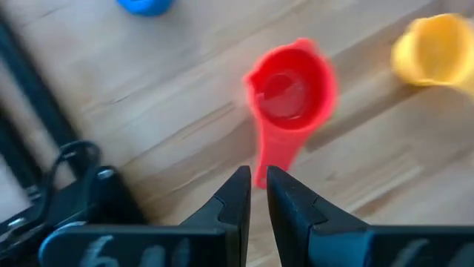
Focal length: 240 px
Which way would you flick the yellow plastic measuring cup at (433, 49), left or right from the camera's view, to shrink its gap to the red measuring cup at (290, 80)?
Left.
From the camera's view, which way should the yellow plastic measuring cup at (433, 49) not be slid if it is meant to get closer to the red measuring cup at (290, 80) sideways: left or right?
Right.
